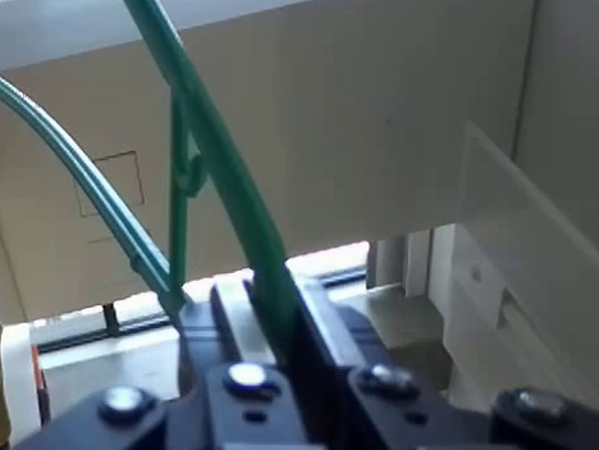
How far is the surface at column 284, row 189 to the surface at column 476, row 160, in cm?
68.9
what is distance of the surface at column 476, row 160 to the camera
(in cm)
323.4
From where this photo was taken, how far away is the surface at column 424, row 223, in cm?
378.5
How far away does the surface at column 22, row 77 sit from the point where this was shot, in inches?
112.0
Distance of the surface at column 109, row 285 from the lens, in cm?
348.6
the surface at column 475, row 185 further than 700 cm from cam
no
